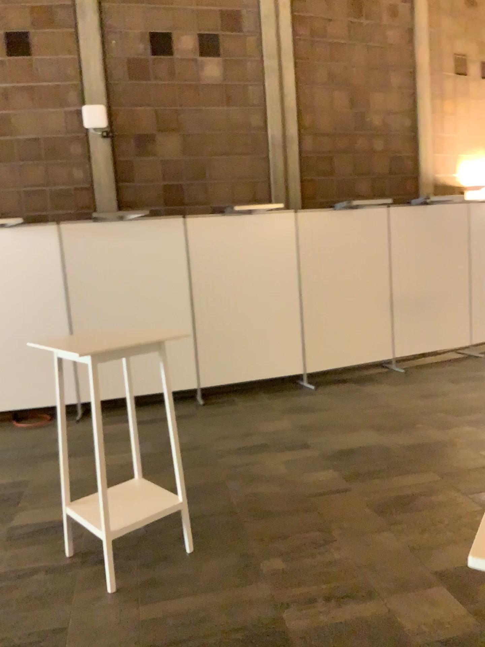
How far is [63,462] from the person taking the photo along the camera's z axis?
2.84 metres

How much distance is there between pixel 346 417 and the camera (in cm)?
488

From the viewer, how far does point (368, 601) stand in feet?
7.84

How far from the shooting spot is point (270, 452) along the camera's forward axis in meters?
4.16

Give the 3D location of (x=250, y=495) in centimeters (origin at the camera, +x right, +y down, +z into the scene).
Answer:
(6, 114, 346)

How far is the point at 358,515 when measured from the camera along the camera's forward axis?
10.2 feet

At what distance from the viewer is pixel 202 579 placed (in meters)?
2.63

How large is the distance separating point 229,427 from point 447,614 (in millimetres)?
2753

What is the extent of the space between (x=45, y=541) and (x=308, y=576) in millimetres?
1493

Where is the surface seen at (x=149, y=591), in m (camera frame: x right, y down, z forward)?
(-0.43, 1.29, 2.56)

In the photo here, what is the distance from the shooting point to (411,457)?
3.89m

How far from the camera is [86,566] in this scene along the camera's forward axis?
109 inches

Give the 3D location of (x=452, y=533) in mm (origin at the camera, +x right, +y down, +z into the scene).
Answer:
(1107, 1138, 2852)

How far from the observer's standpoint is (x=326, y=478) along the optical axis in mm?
3652

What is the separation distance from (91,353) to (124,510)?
0.86m

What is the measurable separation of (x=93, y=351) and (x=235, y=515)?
1.34m
